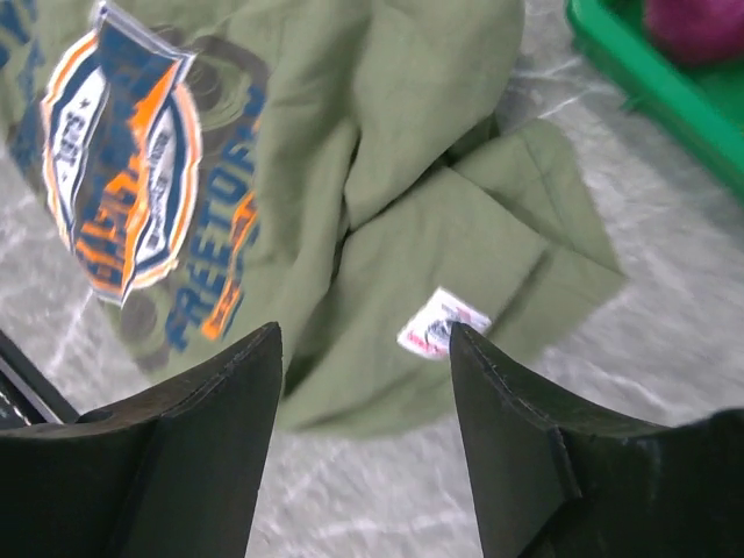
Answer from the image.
1. Tell me the sideways offset of the garment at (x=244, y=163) relative to the end effector. Answer in centimeters.
left 7.8 cm
2. Which way should the end effector shift to line up with the green crate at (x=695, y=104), left or right?
right
3. how much further does the gripper need to advance to be level with the garment
Answer in centimeters.
14.6 cm
4. Find the distance between the green crate and the camera. Answer in centimeters.
20.5 cm
